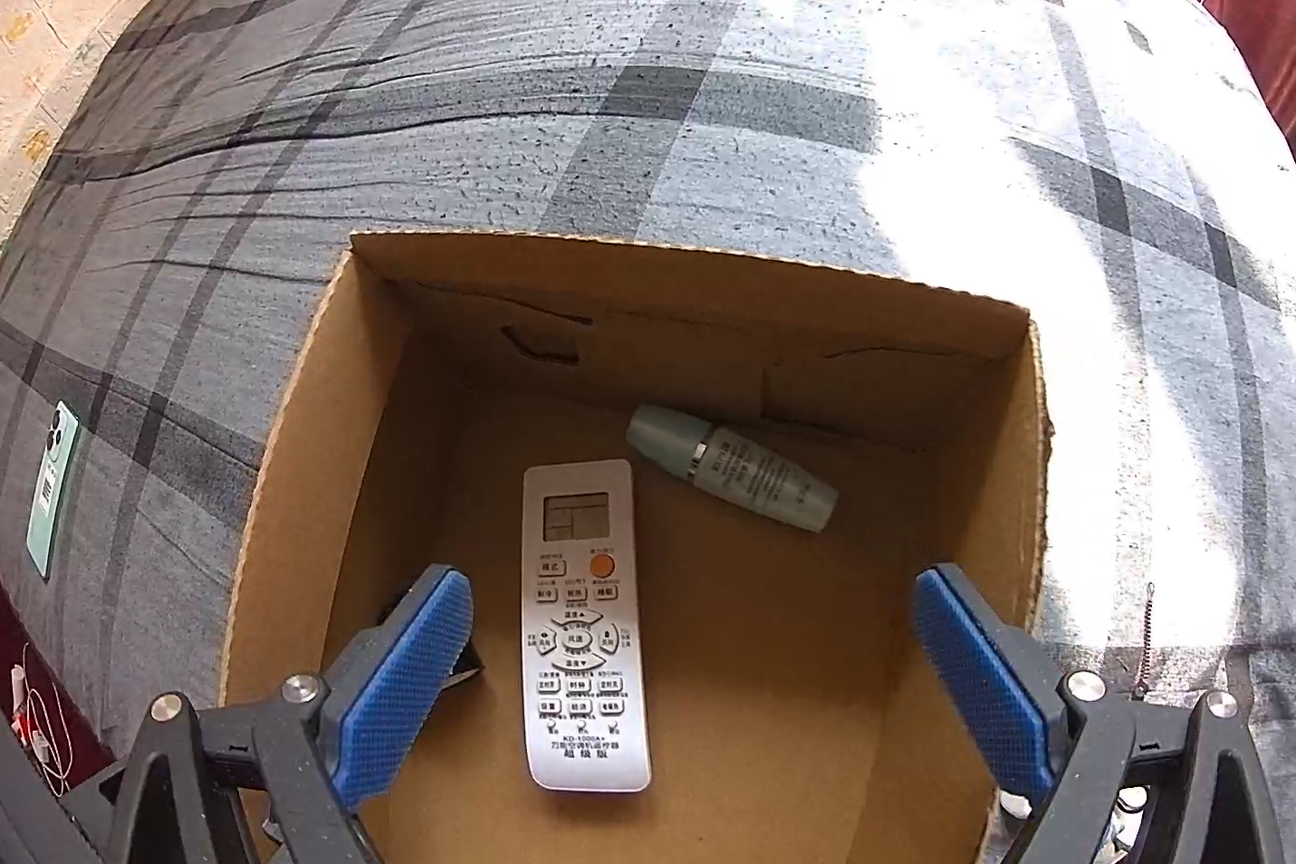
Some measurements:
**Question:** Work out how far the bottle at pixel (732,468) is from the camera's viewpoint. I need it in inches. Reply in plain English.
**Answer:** The camera is separated from the bottle at pixel (732,468) by 8.3in.

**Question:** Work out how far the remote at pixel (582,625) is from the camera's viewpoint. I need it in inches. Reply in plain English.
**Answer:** The camera is separated from the remote at pixel (582,625) by 7.8in.

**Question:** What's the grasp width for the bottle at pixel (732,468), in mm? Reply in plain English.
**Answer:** Width-wise, the bottle at pixel (732,468) comes in at 25mm.

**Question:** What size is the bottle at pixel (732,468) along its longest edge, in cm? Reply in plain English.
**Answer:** The real-world length of the bottle at pixel (732,468) comes to approximately 8.7cm.

